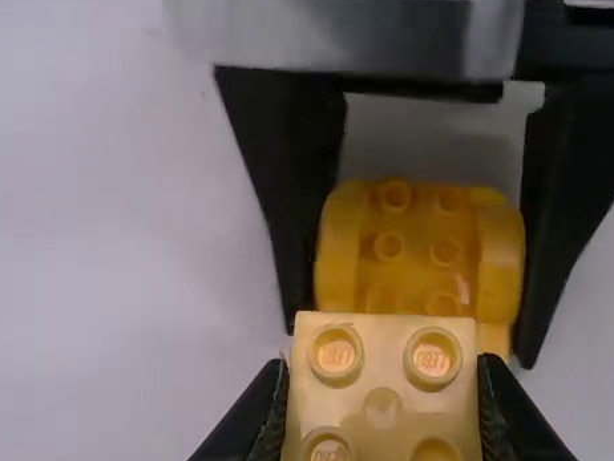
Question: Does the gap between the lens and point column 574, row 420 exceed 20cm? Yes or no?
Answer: no

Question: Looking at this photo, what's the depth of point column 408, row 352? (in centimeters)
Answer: 8.7cm

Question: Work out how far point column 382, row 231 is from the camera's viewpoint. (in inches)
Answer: 5.2in

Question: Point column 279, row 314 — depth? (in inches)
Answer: 6.5in

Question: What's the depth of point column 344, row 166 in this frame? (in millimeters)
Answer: 186mm

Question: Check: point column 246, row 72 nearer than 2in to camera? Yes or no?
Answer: no

